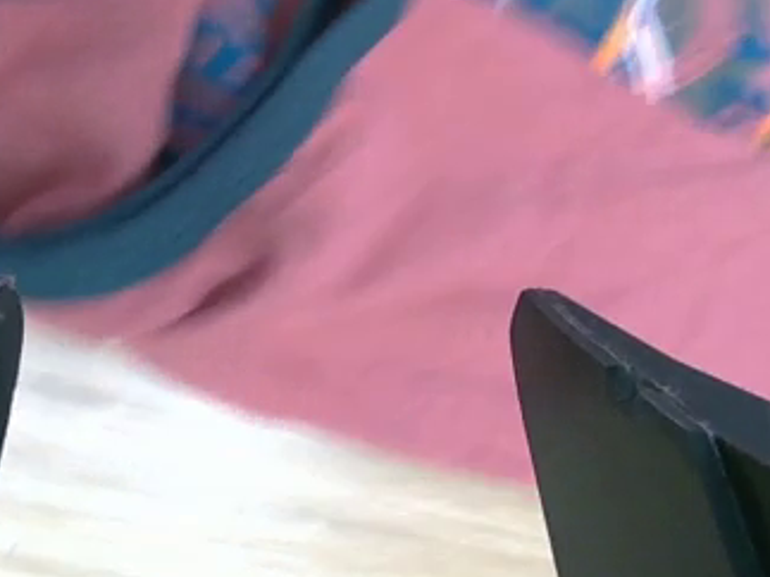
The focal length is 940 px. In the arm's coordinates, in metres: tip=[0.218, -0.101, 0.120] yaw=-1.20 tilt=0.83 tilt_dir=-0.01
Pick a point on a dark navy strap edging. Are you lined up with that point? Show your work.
Dark navy strap edging: at (158, 225)
Going straight down, the gripper lands at: (138, 228)
Gap right in the picture ≈ 0.005 m
Gap up in the picture ≈ 0.000 m
Picture right, in the arm's axes = (cos(yaw), sin(yaw)) = (cos(-1.20), sin(-1.20)) = (0.362, -0.932)
Picture up, in the arm's axes = (-sin(yaw), cos(yaw)) = (0.932, 0.362)
Move = gap right · picture right + gap up · picture up = 0.005 · (0.362, -0.932) + 0.000 · (0.932, 0.362) = (0.002, -0.005) m
Target = tip + move = (0.218, -0.101) + (0.002, -0.005) = (0.220, -0.106) m
Length of the move = √(0.002² + (-0.005)²) = 0.005 m
Lined up (within 0.02 m)? 0.005 < 0.02, so yes
